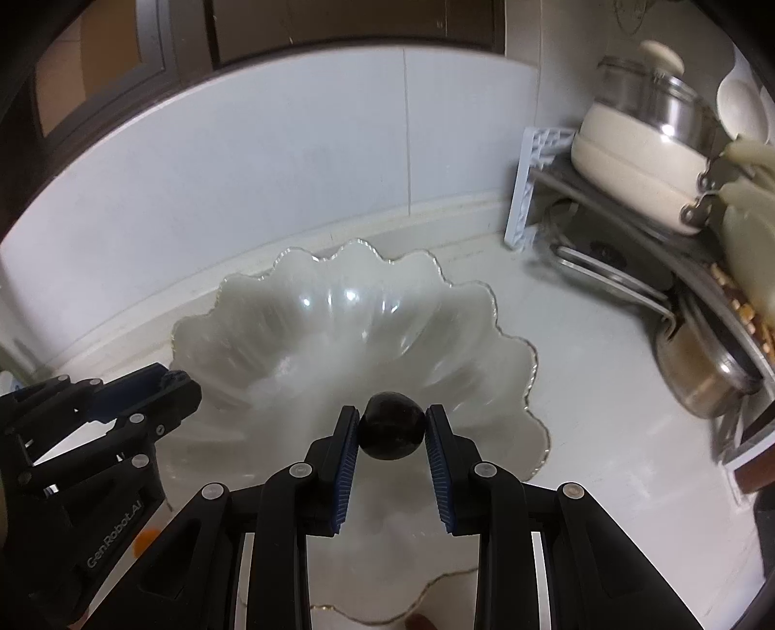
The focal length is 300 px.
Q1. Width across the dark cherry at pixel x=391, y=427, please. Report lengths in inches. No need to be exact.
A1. Just about 1 in.

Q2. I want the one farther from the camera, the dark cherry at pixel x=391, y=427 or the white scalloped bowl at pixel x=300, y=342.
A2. That would be the white scalloped bowl.

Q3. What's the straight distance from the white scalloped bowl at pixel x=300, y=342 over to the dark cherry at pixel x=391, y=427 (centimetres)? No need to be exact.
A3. It's about 18 cm.

